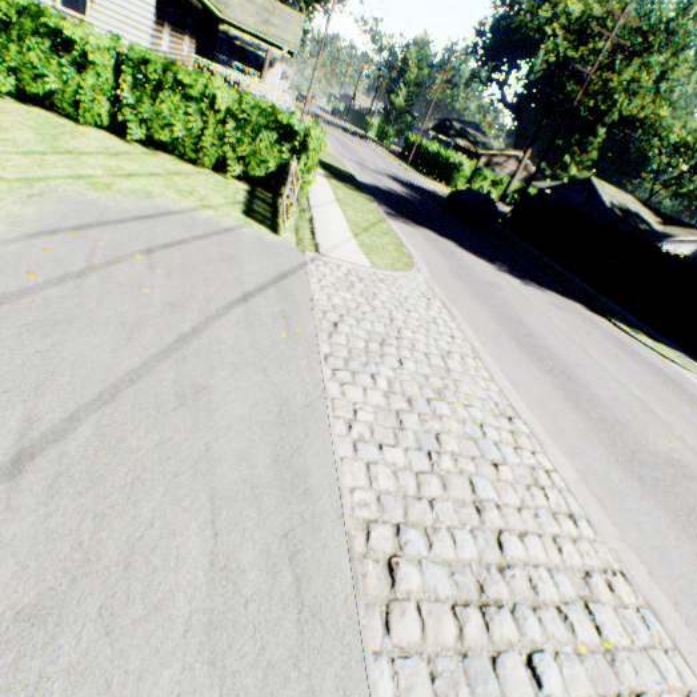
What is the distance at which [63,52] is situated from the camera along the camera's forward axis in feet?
35.3

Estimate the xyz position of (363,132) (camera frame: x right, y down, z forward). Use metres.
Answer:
(2.78, -39.01, 78.18)

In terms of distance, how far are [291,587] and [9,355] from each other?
334 centimetres

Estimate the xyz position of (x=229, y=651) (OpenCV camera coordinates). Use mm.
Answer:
(-738, 1893, 2645)

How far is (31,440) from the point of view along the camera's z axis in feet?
11.2

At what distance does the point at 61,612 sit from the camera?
2.53 m

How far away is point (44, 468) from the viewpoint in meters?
3.24

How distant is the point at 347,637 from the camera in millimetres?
2951

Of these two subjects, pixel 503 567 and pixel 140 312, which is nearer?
pixel 503 567

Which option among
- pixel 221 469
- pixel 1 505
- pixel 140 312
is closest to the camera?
pixel 1 505

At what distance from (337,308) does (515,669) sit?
5.71 m

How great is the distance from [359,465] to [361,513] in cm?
61

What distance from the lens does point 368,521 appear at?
387 centimetres

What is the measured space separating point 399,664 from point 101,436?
9.62 feet

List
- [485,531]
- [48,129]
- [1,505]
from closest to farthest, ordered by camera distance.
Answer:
1. [1,505]
2. [485,531]
3. [48,129]

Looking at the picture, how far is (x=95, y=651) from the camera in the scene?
242 centimetres

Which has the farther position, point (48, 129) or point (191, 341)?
point (48, 129)

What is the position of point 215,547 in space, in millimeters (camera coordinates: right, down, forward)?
(-989, 1484, 3180)

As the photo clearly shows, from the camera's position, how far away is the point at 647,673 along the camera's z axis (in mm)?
3490

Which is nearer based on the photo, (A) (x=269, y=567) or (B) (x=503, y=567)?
(A) (x=269, y=567)

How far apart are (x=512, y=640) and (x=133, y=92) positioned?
14.0m

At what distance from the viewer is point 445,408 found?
596 cm

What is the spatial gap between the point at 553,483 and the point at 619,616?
1.70 m
